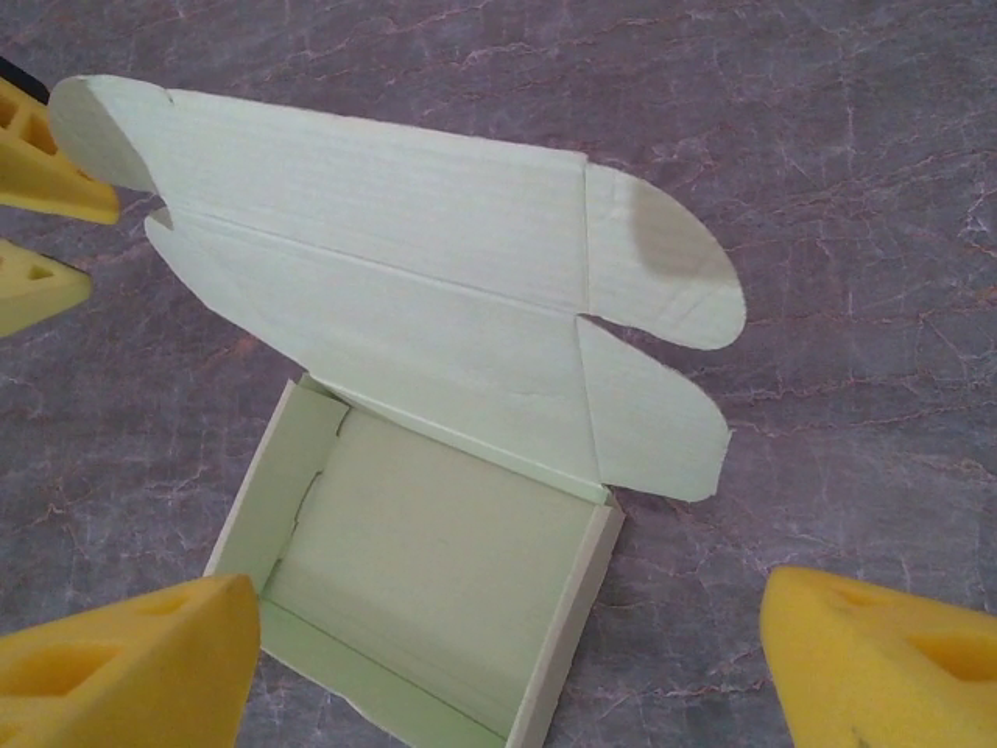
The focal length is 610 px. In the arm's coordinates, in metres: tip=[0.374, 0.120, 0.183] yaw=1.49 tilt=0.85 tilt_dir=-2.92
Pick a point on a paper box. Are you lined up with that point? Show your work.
Paper box: pixel (424, 522)
Going straight down, the gripper lands at: (637, 591)
Gap right in the picture ≈ -0.093 m
Gap up in the picture ≈ 0.030 m
Picture right, in the arm's axes = (cos(yaw), sin(yaw)) = (cos(1.49), sin(1.49)) = (0.081, 0.997)
Picture up, in the arm's axes = (-sin(yaw), cos(yaw)) = (-0.997, 0.081)
Move = gap right × picture right + gap up × picture up = -0.093 × (0.081, 0.997) + 0.030 × (-0.997, 0.081) = (-0.037, -0.090) m
New position = tip + move = (0.374, 0.120) + (-0.037, -0.090) = (0.337, 0.030) m
Length of the move = √((-0.037)² + (-0.090)²) = 0.097 m
Lined up (within 0.02 m)? 0.097 ≥ 0.02, so no
